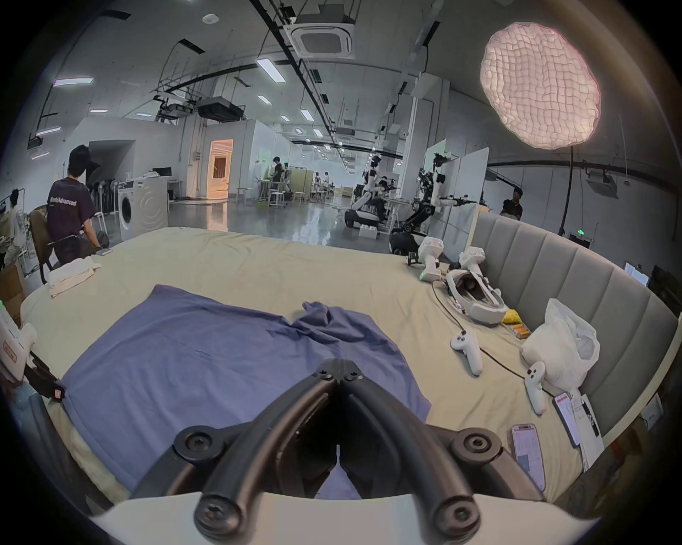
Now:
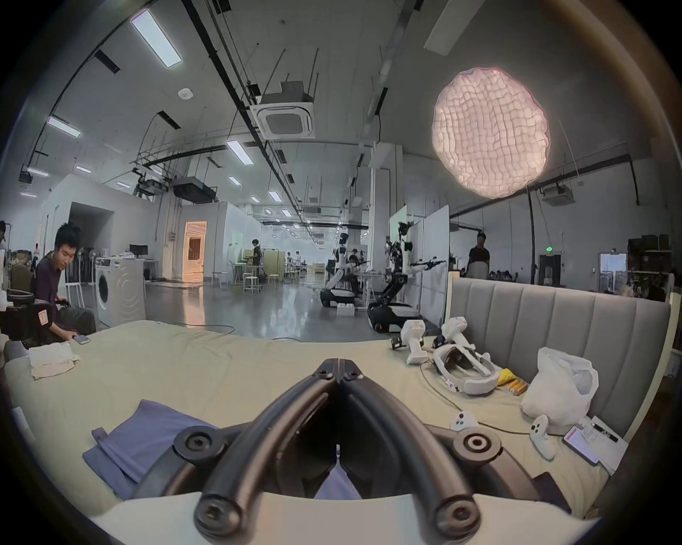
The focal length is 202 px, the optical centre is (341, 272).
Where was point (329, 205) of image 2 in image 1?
[364, 130]
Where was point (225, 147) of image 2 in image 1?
[255, 65]
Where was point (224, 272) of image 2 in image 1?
[249, 188]
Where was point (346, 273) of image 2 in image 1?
[374, 196]
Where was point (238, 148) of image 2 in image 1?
[269, 66]
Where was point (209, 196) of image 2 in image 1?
[236, 114]
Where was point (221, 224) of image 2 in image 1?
[249, 141]
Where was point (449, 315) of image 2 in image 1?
[469, 245]
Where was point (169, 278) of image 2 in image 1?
[193, 196]
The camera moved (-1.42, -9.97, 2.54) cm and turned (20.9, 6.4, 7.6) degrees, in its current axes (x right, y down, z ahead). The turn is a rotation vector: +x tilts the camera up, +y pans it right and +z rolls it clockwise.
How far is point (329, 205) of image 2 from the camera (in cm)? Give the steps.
Match in image 1: (364, 130)
Lens distortion: too large to triangulate
Depth by eye ~ 778.7 cm
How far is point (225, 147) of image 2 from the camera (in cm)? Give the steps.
Match in image 1: (255, 65)
Lens distortion: too large to triangulate
Depth by eye ~ 371.0 cm
